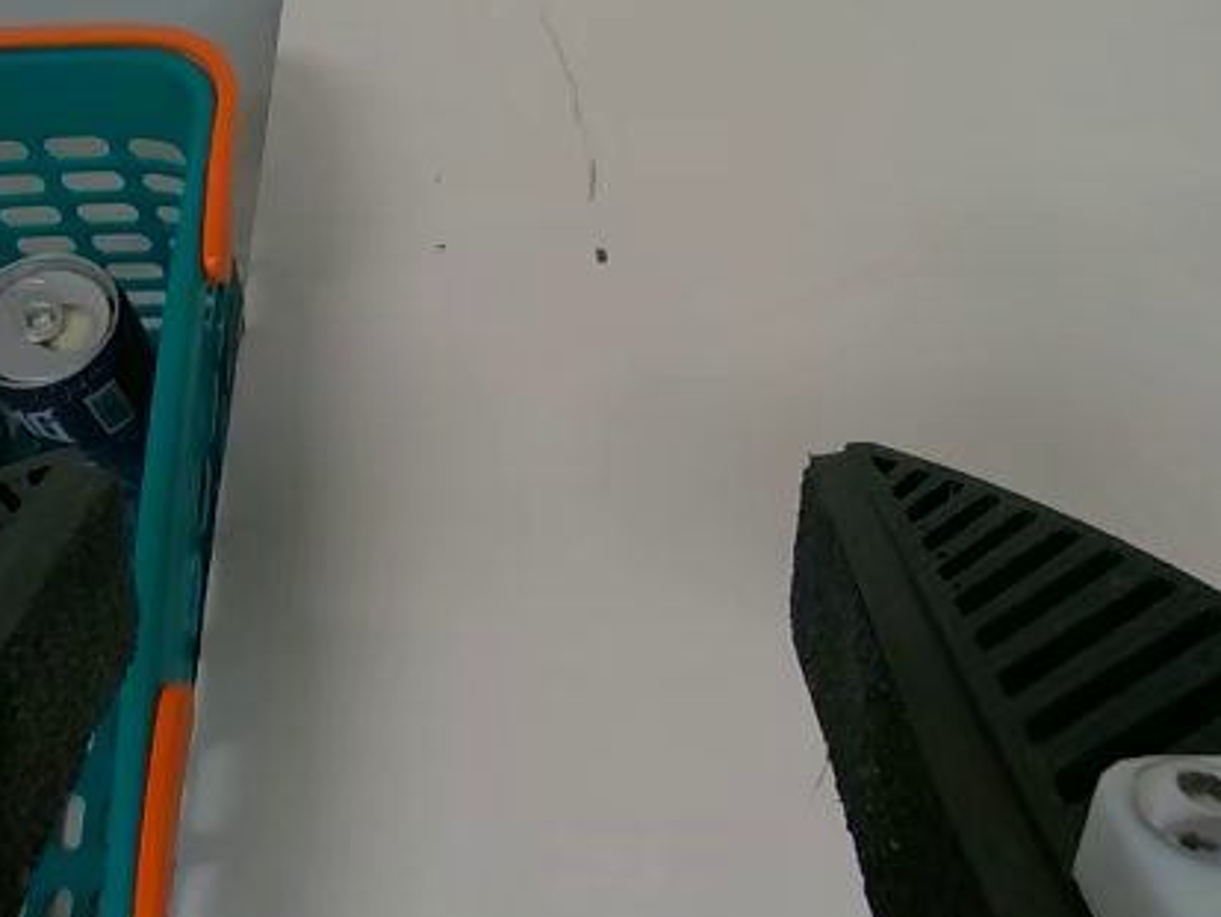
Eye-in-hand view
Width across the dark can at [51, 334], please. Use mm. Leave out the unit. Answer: 53
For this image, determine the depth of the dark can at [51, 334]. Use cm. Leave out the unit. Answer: 39.2
